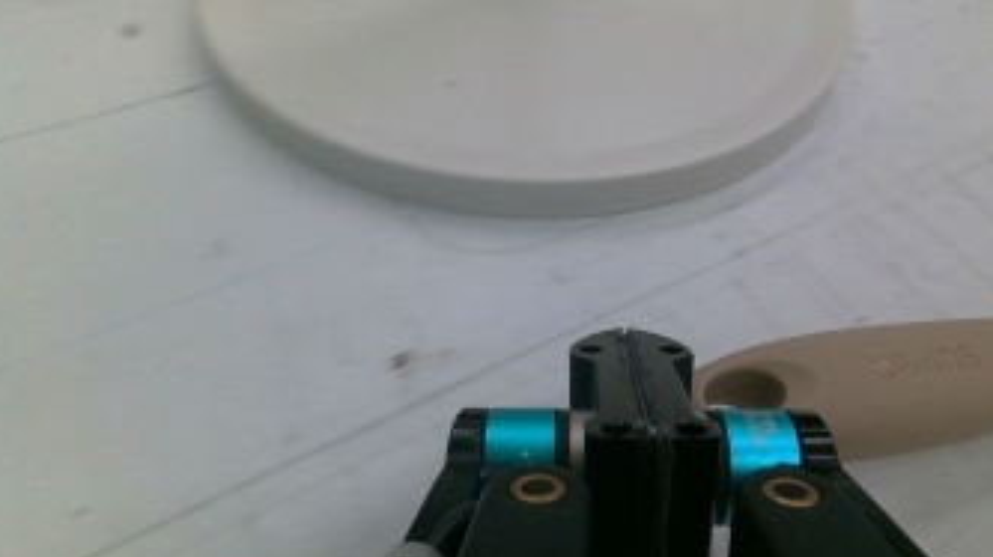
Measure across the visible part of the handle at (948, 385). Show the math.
Actual span ≈ 2.2 cm
Opposite edges: (941, 324), (955, 439)
Span in pixels = √((955 − 941)² + (439 − 324)²) = 116 px
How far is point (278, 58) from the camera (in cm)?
18.0
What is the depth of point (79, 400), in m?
0.134
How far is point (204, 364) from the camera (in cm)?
14.0
